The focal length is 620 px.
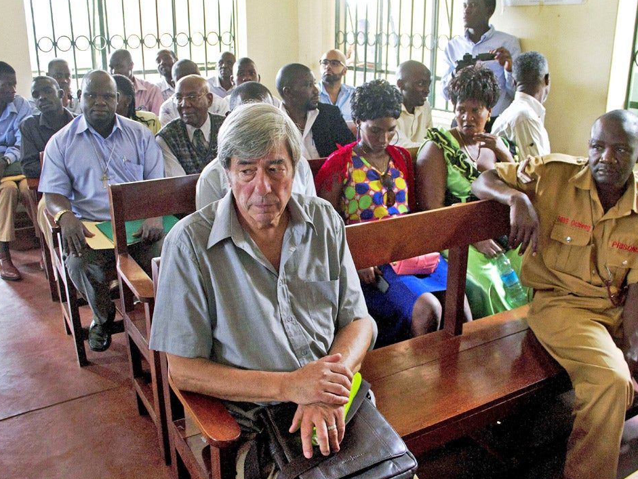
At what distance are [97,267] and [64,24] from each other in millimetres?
4263

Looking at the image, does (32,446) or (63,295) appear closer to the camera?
(32,446)

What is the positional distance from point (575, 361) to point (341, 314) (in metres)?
0.95

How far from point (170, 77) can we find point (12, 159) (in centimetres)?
173

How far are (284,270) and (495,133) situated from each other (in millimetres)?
2271

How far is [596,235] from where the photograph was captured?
7.59 feet

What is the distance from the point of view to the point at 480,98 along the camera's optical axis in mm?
2864

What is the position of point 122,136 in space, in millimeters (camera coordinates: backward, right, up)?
(-3278, -1040, 543)

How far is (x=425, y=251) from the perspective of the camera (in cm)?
223

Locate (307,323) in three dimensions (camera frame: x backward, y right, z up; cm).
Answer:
(-166, -3, -23)

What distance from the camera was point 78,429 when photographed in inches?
101

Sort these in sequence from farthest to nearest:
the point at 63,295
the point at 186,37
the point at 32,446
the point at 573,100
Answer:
the point at 186,37, the point at 573,100, the point at 63,295, the point at 32,446

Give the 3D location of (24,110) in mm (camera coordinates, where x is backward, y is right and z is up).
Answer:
(-4894, -2329, 1020)

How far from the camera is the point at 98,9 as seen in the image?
6335 millimetres

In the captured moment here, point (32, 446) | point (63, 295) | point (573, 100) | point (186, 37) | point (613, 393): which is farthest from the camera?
point (186, 37)

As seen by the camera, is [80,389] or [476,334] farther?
[80,389]

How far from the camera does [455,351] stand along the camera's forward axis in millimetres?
2272

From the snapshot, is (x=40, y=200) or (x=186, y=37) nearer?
(x=40, y=200)

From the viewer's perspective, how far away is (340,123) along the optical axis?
3.79 m

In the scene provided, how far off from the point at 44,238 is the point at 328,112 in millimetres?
1890

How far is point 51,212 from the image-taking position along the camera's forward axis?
9.94 feet

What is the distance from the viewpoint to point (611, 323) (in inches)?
89.9

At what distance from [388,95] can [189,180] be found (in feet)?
3.13
